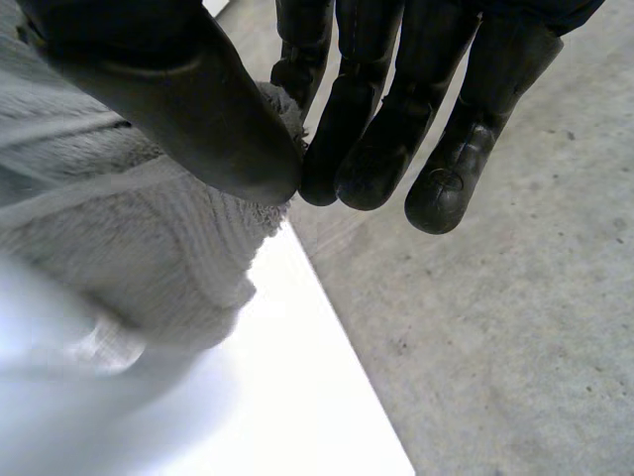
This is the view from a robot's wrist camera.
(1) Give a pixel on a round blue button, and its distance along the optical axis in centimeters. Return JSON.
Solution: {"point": null, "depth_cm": null}
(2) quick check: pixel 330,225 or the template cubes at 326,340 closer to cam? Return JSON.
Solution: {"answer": null}
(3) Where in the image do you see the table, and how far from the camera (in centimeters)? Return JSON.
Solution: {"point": [288, 398], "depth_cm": 44.5}
